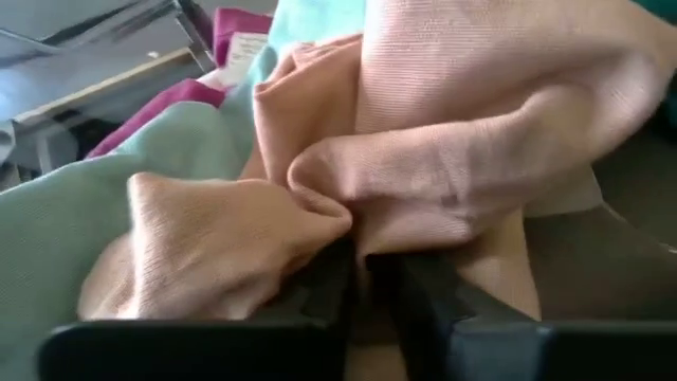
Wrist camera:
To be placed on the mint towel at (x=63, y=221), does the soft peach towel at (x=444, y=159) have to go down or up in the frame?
down
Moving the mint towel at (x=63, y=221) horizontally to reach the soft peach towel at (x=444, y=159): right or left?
right
